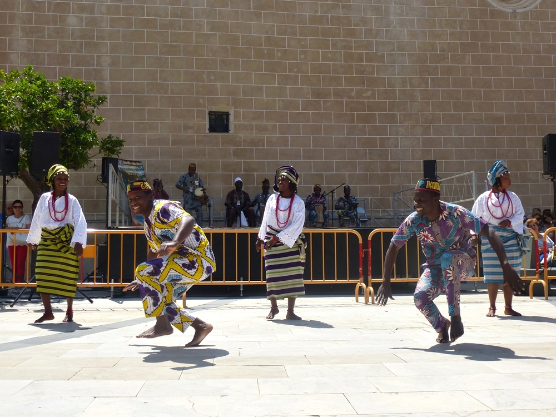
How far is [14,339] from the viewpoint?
5160 mm

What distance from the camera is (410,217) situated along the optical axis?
4664mm

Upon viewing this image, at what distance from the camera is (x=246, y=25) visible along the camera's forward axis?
15.2 meters

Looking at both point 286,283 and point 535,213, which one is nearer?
point 286,283

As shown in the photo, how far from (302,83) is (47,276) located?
10.5 m

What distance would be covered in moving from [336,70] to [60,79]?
23.6 feet

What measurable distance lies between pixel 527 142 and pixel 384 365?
46.4 ft

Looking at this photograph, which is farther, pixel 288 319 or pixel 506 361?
pixel 288 319

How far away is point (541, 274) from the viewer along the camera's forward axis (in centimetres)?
927

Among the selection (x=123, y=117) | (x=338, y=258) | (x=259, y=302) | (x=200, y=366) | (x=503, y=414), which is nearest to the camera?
(x=503, y=414)

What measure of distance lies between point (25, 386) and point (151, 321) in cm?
339

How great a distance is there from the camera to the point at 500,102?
1606cm

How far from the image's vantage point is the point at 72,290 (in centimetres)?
644

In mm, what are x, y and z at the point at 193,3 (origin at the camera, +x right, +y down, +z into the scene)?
(-2228, -5399, 15031)

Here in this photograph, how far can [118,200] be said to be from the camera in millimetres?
12812

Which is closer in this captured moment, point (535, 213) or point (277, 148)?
point (535, 213)

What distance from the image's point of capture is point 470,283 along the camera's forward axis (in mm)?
11414

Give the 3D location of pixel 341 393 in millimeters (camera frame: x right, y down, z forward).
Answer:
(334, 978, 3025)

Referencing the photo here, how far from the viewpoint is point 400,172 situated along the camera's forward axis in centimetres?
1561

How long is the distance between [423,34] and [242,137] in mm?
5885

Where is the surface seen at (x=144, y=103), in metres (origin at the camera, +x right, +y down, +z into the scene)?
(-3.42, -2.70, 14.68)

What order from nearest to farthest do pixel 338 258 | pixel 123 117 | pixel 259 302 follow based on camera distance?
pixel 259 302 < pixel 338 258 < pixel 123 117

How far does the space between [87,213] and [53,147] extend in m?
5.00
